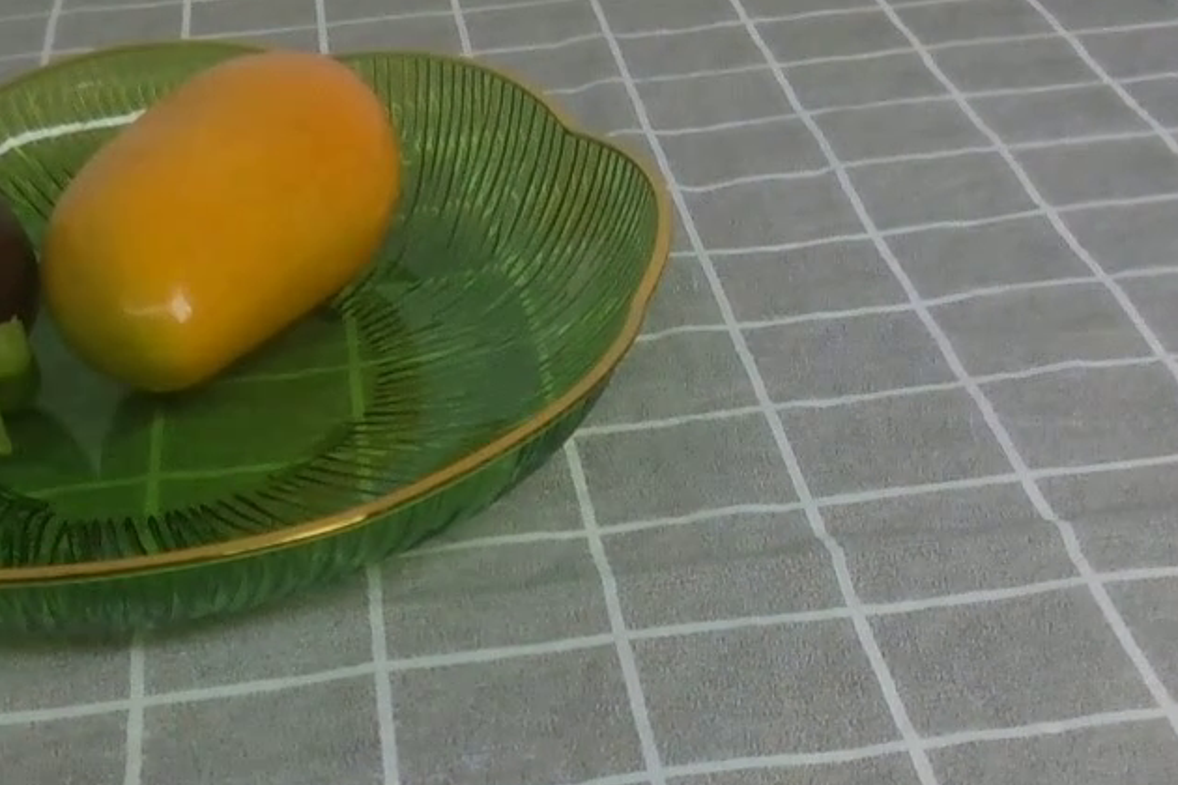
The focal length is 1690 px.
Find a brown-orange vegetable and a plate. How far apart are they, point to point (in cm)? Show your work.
Brown-orange vegetable: at (219, 221), depth: about 38.6 cm
Plate: at (178, 507), depth: about 38.0 cm
Gap in the image plane: about 6.6 cm
Depth gap = 38.6 - 38.0 = 0.6 cm
Straight-line distance = sqrt(gap in the image plane^2 + depth gap^2) = sqrt(6.6^2 + 0.6^2) = 6.6 cm
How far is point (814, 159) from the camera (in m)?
0.50
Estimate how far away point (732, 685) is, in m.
0.33
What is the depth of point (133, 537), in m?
0.37
